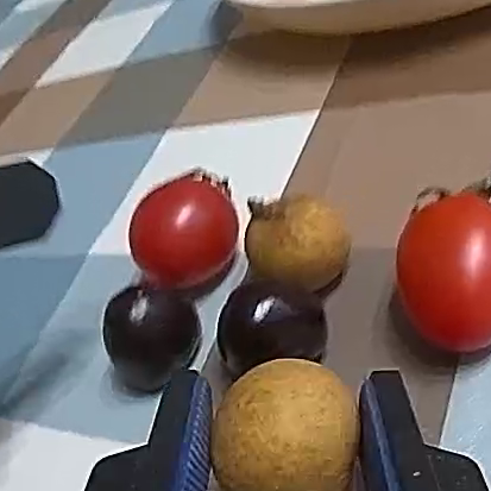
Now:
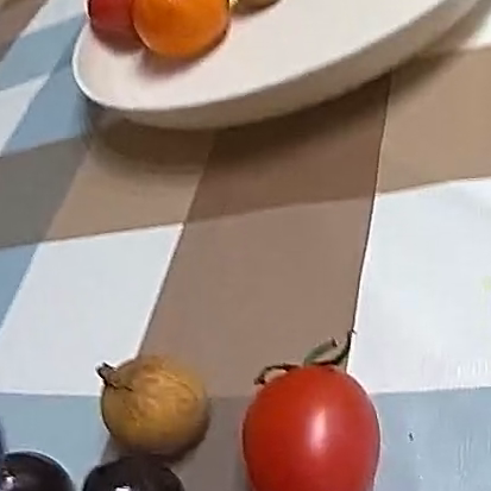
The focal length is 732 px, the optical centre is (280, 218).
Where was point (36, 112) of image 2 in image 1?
[160, 30]
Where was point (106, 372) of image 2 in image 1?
[255, 206]
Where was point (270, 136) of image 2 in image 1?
[404, 43]
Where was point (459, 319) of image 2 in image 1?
out of view
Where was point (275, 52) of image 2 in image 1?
out of view
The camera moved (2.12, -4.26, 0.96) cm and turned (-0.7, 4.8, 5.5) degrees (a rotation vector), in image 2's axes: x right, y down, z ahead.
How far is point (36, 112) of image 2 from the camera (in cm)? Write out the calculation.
In image 1: (160, 30)
Lens distortion: too large to triangulate
Depth ≈ 35.5 cm
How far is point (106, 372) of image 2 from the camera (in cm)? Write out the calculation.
In image 1: (255, 206)
Lens distortion: too large to triangulate
Depth ≈ 17.5 cm
